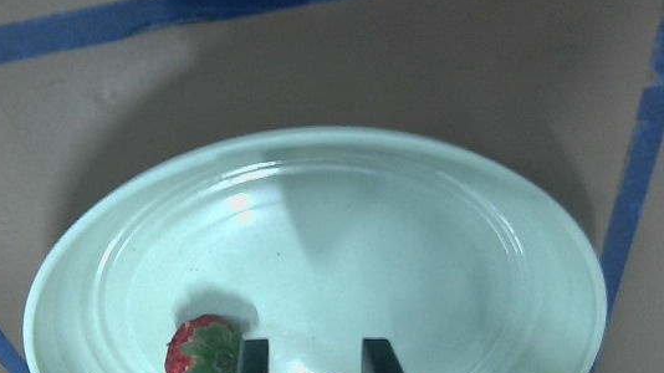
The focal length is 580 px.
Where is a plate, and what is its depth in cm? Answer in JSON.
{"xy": [328, 238], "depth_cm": 19.0}
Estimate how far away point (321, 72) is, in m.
0.16
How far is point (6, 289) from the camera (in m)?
0.21
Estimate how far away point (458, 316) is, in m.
0.22
